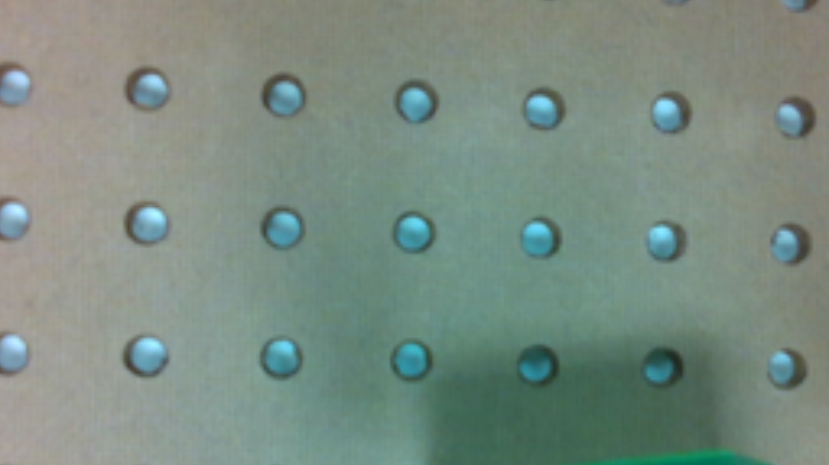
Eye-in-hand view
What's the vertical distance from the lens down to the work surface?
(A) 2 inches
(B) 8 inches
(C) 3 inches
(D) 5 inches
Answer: (B)
